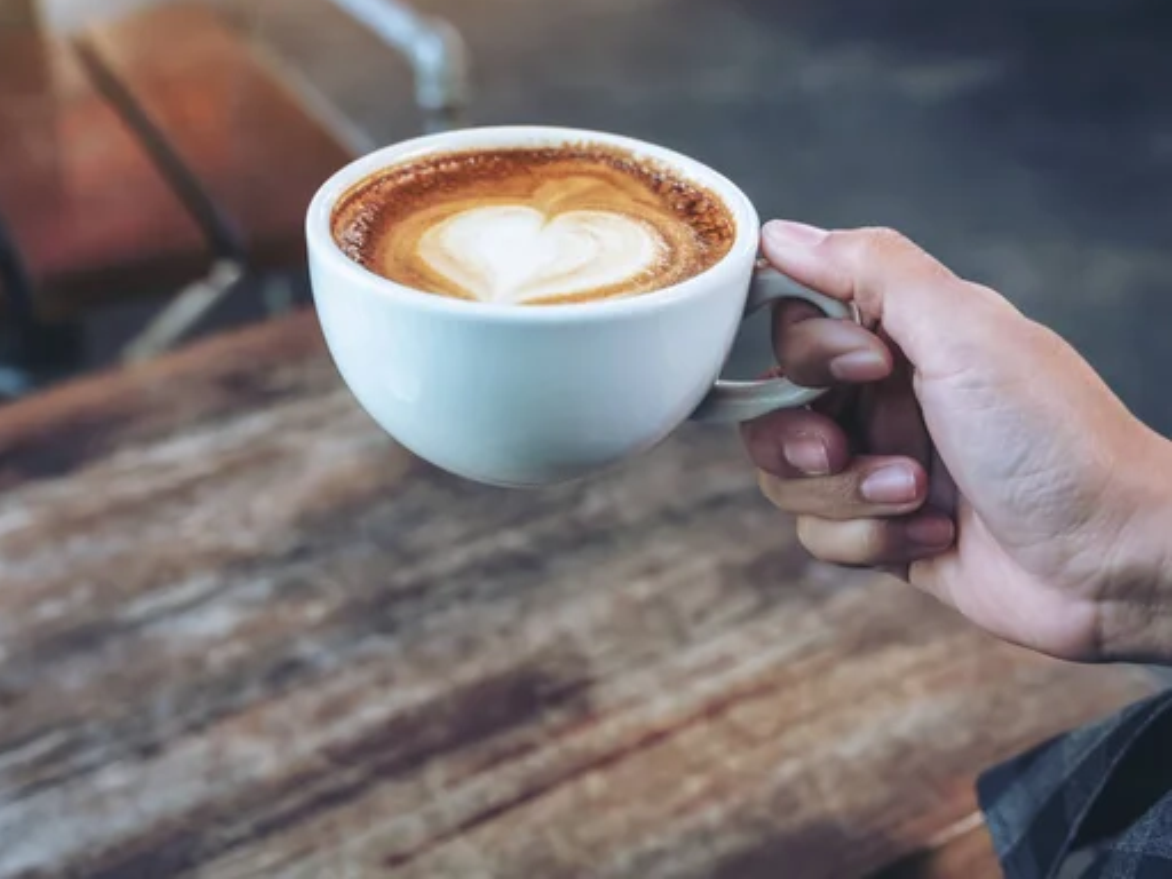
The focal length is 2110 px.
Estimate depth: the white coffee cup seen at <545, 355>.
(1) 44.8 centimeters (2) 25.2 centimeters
1
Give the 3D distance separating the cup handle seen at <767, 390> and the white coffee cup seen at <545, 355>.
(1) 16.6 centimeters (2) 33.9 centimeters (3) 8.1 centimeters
3
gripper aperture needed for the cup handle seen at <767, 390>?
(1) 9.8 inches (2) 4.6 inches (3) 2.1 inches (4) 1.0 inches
4
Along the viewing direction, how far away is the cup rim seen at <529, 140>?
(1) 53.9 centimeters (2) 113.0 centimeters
1
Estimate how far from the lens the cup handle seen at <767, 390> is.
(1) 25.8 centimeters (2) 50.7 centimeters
2
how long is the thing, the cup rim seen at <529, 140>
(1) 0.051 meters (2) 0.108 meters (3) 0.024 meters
2
